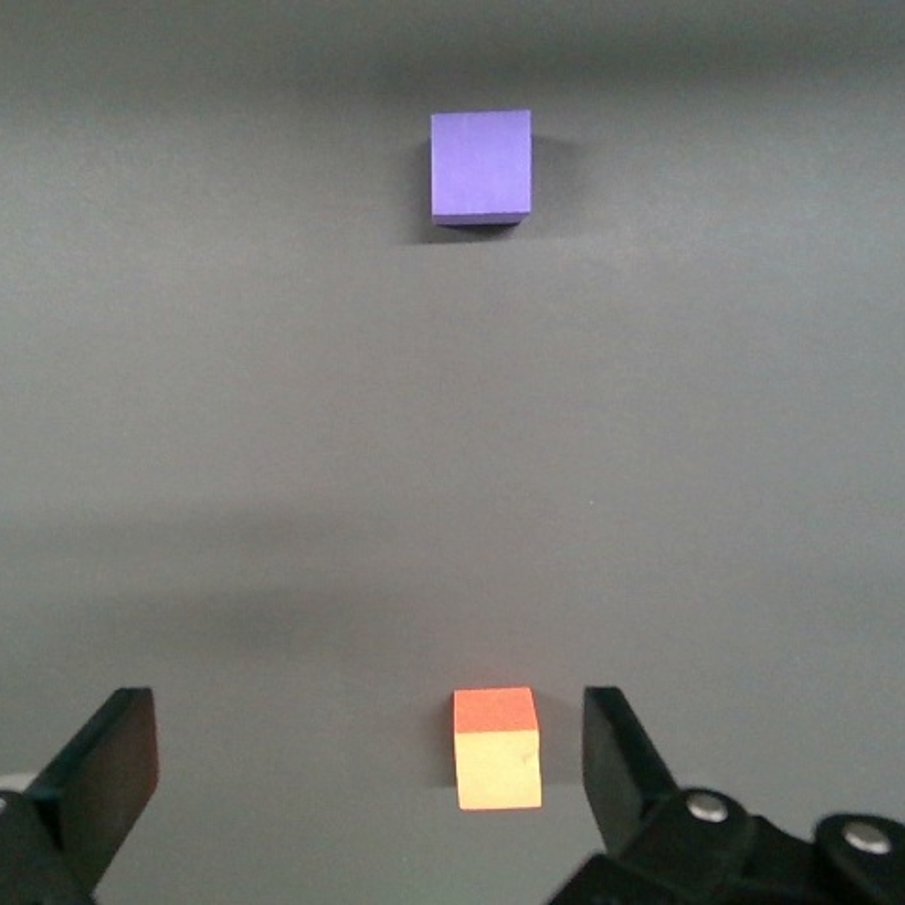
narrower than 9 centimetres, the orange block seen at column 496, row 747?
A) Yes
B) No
A) Yes
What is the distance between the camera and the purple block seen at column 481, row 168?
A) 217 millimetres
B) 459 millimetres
B) 459 millimetres
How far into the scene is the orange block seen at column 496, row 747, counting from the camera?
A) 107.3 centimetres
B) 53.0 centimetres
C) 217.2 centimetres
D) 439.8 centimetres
B) 53.0 centimetres
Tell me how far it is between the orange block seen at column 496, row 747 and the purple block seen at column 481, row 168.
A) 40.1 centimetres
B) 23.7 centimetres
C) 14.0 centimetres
A) 40.1 centimetres
